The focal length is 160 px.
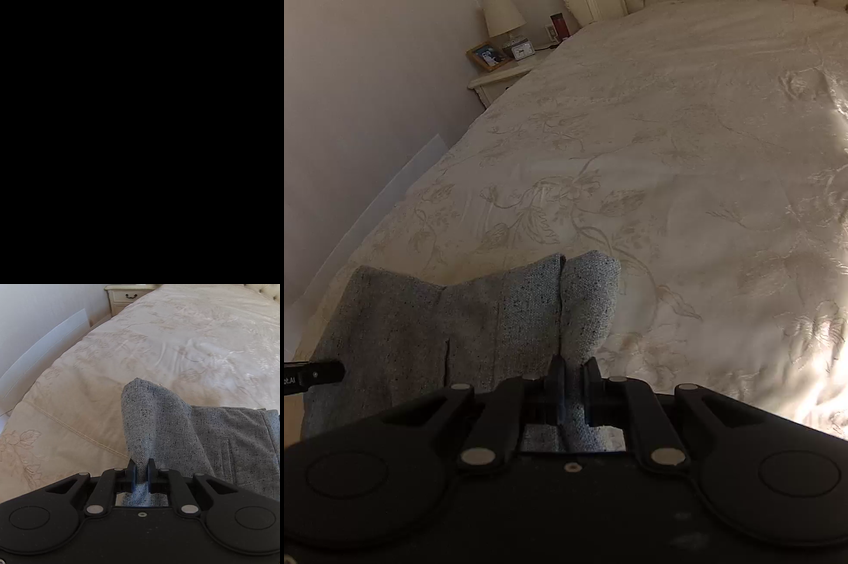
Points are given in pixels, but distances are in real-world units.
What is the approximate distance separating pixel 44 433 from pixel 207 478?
29.7 centimetres

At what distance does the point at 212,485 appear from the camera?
8.2 cm

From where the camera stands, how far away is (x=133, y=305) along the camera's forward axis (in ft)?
1.970

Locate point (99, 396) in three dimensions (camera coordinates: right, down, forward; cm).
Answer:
(-8.6, -5.9, 32.8)

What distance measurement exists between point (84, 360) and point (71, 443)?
0.243 m

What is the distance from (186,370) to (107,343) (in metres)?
0.247

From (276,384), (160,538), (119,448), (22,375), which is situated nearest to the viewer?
(160,538)

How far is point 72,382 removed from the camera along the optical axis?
344 millimetres

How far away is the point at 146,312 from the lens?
55.2 cm

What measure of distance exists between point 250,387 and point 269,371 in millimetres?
159

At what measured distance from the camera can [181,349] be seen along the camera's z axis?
41.0cm

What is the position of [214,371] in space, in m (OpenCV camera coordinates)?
(0.193, -0.137, 0.366)

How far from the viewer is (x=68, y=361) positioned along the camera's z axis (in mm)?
385

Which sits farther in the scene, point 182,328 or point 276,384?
point 182,328

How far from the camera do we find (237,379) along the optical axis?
1.157 feet

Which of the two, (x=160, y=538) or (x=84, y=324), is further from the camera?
(x=84, y=324)

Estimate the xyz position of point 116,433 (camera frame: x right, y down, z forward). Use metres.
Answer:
(-0.042, 0.016, 0.280)

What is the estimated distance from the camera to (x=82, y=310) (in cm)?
102.6

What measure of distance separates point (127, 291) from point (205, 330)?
1.118 metres

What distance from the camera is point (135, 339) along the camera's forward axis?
437 mm

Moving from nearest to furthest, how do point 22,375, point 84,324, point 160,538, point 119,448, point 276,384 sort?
point 160,538
point 119,448
point 276,384
point 22,375
point 84,324

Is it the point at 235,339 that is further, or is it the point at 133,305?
the point at 133,305

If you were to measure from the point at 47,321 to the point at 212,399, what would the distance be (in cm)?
113.7
